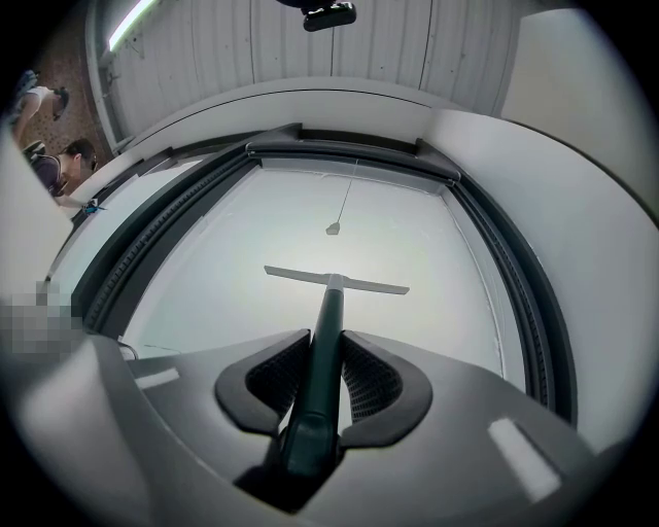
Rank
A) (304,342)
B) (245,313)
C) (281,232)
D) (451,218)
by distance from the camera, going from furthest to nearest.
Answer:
(451,218) > (281,232) > (245,313) > (304,342)

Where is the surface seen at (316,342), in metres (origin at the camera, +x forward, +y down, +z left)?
(0.099, 0.057, 0.010)

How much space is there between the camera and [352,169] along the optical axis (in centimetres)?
51.3

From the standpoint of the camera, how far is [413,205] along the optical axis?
0.453 meters

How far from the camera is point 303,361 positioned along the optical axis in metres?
0.090

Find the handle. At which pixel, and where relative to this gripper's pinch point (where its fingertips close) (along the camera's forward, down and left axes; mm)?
[327, 319], offset (8, -6, -4)

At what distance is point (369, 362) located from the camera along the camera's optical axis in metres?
0.070

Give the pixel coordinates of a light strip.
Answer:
[126,25]

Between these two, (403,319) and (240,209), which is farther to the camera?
(240,209)

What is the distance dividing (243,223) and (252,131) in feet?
4.114

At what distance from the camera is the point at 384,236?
0.350 metres

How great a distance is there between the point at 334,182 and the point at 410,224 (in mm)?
289

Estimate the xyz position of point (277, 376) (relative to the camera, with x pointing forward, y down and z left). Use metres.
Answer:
(0.062, 0.056, 0.026)

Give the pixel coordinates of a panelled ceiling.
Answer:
[309,61]

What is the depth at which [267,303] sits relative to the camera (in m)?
0.236

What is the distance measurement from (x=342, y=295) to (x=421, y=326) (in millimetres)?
177

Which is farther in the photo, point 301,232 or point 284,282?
point 301,232

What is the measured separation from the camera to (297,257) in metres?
0.297

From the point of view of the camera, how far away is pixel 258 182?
0.489 metres

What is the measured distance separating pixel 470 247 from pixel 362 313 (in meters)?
0.368
